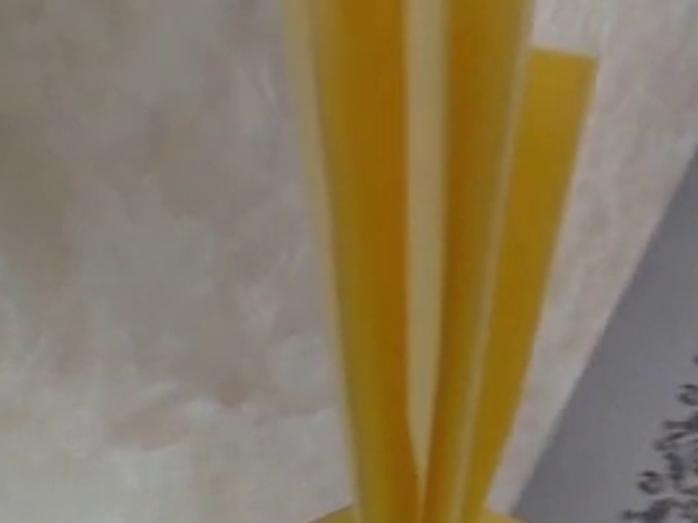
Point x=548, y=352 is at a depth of 19.6 in.
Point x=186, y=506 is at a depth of 11.0 in.
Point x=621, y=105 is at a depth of 18.1 in.
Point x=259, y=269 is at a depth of 10.6 in.
